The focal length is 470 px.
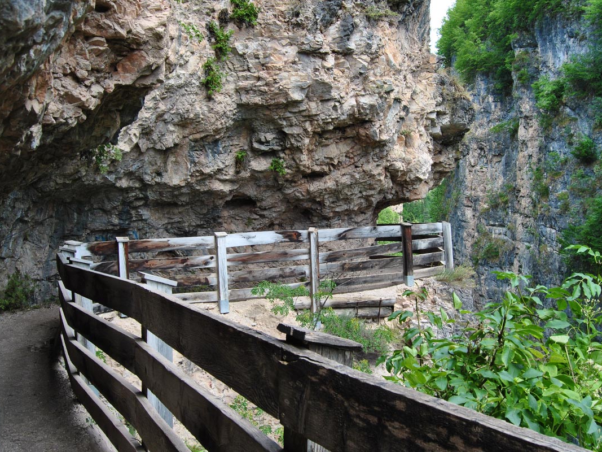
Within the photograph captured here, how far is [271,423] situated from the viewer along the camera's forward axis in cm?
583

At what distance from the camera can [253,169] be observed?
10.8 meters

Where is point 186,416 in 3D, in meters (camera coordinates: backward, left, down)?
(-1.88, 0.45, 0.75)

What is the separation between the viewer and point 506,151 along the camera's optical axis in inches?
1525

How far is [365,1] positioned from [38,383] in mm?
10196

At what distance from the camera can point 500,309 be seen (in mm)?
1781

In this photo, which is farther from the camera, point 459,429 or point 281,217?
point 281,217

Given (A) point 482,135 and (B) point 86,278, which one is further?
(A) point 482,135

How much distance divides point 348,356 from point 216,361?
54cm

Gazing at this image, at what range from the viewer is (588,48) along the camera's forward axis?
3139cm

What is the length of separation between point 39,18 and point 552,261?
34.1 metres

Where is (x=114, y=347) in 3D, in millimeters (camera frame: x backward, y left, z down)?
(-2786, 1093, 709)

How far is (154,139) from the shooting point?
9291 millimetres

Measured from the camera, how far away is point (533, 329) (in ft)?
5.25

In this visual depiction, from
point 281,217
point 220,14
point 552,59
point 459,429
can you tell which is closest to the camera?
point 459,429

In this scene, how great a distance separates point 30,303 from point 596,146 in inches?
1272

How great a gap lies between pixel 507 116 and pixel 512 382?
4239 cm

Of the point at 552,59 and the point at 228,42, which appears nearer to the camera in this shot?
the point at 228,42

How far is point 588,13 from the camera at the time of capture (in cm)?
2990

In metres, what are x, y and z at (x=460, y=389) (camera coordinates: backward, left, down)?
(-1.61, -0.54, 0.56)

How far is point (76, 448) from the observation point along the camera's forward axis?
2954mm

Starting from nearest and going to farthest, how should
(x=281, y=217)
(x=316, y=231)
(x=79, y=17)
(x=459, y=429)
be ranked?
(x=459, y=429) < (x=79, y=17) < (x=316, y=231) < (x=281, y=217)

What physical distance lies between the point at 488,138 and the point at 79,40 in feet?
133
